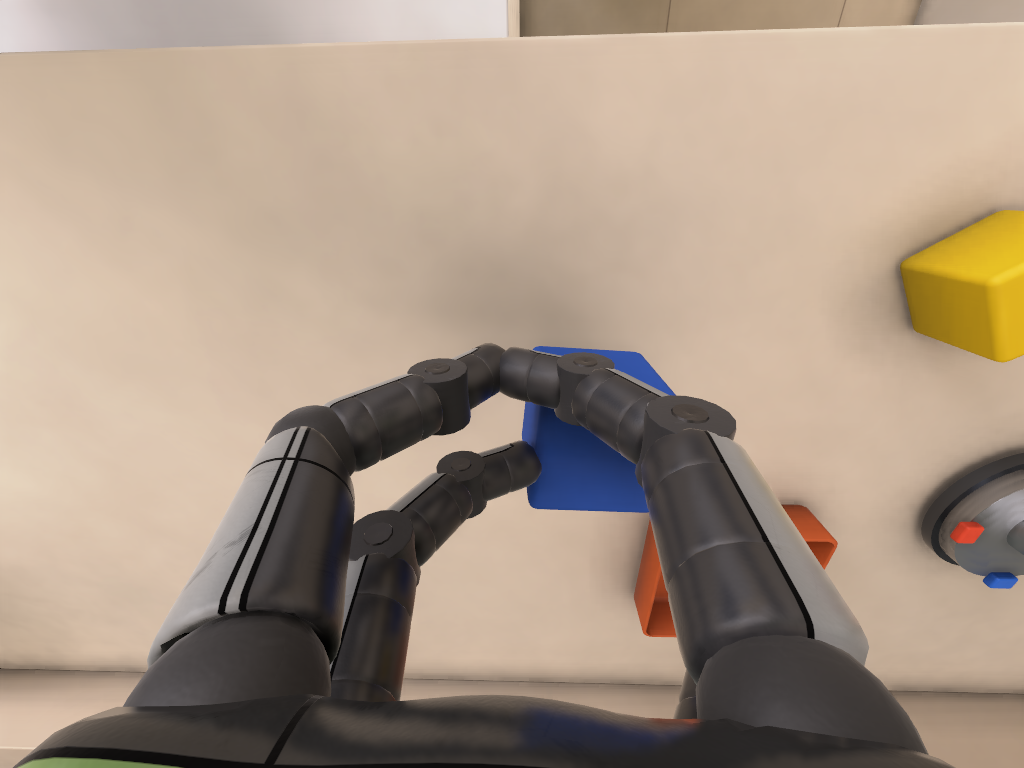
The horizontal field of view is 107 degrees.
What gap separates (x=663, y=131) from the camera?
0.187 metres

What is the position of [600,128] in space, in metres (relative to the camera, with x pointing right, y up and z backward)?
(0.043, 0.125, -0.187)

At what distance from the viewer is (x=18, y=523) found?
330 millimetres

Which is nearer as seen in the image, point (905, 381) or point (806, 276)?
point (806, 276)

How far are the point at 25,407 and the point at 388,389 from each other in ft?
1.209

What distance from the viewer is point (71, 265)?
22.6cm

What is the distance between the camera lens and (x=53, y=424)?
0.280 meters

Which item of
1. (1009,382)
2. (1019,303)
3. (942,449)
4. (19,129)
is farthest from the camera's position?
(942,449)

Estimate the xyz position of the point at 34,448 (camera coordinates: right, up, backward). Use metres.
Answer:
(-0.365, -0.049, -0.291)

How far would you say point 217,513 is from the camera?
0.318m

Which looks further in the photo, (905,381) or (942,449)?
(942,449)

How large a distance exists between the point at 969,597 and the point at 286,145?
62.5 cm

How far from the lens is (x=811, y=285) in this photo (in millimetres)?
219

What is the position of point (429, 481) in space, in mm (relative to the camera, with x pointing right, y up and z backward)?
(-25, -30, -118)

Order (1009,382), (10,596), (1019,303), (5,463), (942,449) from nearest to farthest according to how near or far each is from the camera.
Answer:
(1019,303) → (1009,382) → (942,449) → (5,463) → (10,596)

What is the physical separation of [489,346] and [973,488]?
0.371 m

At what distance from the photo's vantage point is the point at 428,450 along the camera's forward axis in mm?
281

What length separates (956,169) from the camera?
191 millimetres

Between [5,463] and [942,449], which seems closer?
[942,449]

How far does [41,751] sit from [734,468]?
8.1 cm

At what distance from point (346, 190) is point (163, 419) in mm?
220

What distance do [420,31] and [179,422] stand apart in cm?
33.0

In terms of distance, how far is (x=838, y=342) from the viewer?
23.4 centimetres
